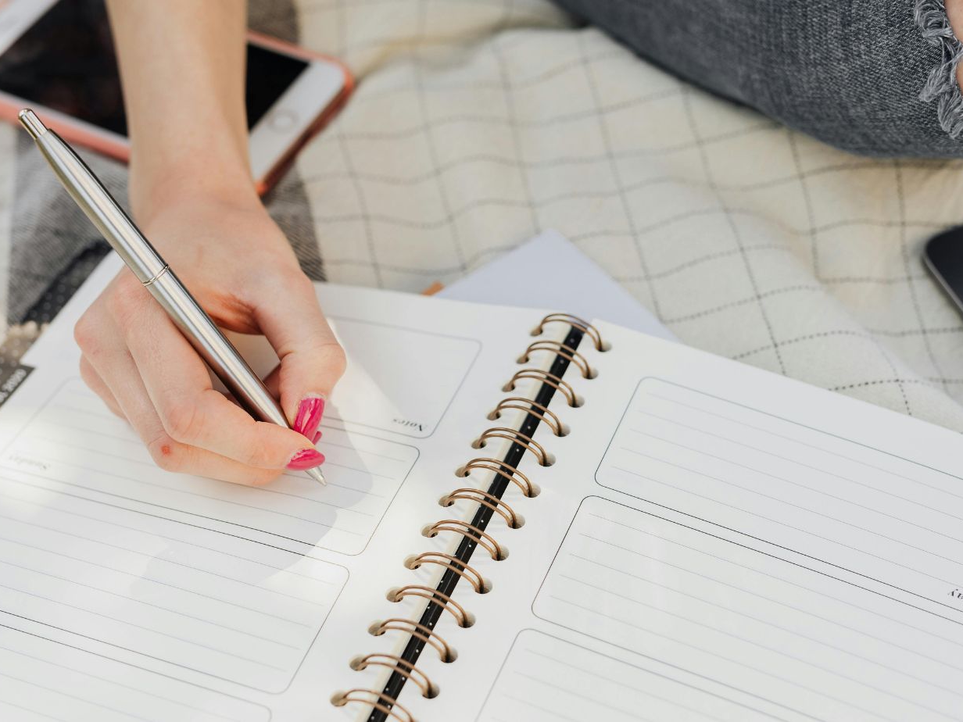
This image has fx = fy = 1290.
How long is the silver ballpoint pen at its longest point?
I'd say 13.0 centimetres.
What's the camera depth reading for the silver ballpoint pen?
Roughly 34.9 centimetres.
